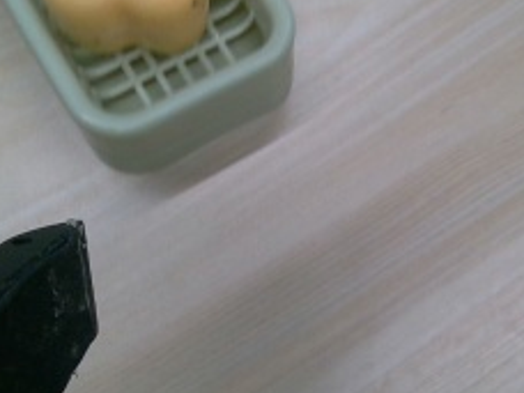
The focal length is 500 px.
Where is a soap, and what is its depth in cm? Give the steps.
Location: (127, 1)
Edges: (47, 9), (207, 9)
Size in the image = 207 - 47 = 160 px
Physical size: about 5.0 cm
Distance = focal length * physical size / size in the image = 500 * 5.0 / 160 = 15.6 cm
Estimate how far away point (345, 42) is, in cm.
21.4
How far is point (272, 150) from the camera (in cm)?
20.1
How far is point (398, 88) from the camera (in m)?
0.212
